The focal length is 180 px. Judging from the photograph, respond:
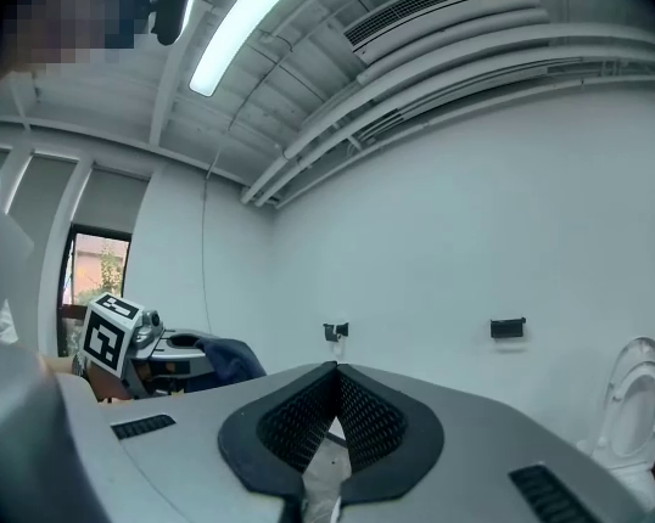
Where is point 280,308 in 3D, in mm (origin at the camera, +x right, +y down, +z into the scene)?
(-512, 505, 1932)

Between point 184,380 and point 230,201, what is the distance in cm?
222.4

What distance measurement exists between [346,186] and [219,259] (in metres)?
1.452

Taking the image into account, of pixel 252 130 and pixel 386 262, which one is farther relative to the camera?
pixel 252 130

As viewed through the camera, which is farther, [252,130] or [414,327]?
[252,130]

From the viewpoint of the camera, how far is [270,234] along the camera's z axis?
231.9 cm

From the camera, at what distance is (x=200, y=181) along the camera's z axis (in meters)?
1.758

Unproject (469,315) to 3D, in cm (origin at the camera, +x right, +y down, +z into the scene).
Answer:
(75.9, 28.4, 80.2)

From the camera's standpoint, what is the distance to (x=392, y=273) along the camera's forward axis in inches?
46.02

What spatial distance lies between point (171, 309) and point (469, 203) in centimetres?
239.3

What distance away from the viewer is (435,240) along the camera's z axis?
3.329 feet

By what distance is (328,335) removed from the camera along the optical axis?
1306mm

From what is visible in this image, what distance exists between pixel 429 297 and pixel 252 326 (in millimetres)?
1738

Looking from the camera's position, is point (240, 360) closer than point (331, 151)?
Yes

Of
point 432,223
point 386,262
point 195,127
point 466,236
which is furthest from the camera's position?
point 195,127

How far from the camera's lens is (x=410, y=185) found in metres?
1.191

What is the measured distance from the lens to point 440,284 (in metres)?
0.950

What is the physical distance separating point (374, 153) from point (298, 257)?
1211mm

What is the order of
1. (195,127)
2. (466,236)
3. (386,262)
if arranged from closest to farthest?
(466,236), (386,262), (195,127)

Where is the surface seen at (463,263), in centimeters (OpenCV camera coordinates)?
(75.8, 0.1, 88.1)

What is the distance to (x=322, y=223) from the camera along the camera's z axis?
1736mm

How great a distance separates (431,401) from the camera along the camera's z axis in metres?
0.056

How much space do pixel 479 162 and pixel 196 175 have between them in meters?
2.555
